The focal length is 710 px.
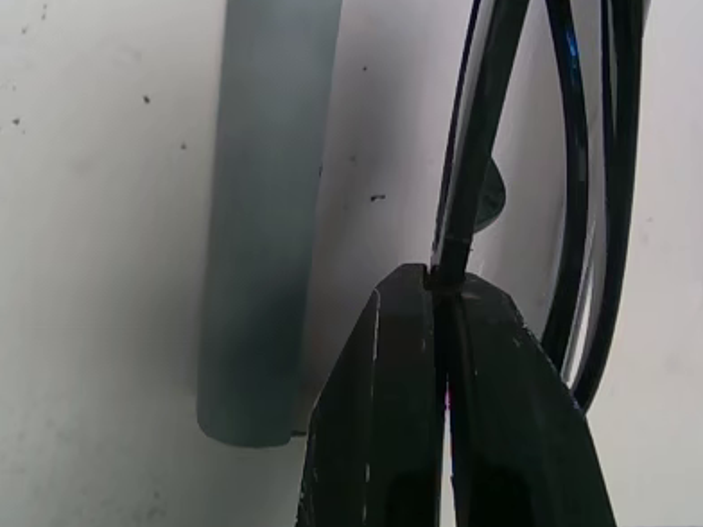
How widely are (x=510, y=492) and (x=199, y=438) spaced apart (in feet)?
0.446

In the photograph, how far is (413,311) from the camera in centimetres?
11.0

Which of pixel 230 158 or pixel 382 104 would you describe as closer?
pixel 230 158

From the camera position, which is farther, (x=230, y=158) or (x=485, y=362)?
(x=230, y=158)

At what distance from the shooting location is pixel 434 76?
187 millimetres

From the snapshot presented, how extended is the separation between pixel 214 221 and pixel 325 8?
2.21 inches

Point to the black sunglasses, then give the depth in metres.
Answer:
[497,72], 0.104 metres

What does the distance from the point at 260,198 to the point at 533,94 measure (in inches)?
2.82

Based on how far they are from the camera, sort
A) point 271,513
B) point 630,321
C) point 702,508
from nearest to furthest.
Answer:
point 271,513 < point 630,321 < point 702,508

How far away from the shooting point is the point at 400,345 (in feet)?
0.333

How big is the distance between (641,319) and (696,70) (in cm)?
8.8

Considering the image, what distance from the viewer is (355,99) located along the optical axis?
182mm

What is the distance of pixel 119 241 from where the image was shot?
17.2 cm

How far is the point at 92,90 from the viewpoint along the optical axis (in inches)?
6.27

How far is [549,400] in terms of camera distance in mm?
88

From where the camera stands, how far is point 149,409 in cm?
18.9

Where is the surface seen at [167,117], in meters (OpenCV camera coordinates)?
(-0.044, -0.035, 0.167)

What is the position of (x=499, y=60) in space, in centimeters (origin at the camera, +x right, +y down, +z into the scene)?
(2.2, -3.0, 10.3)
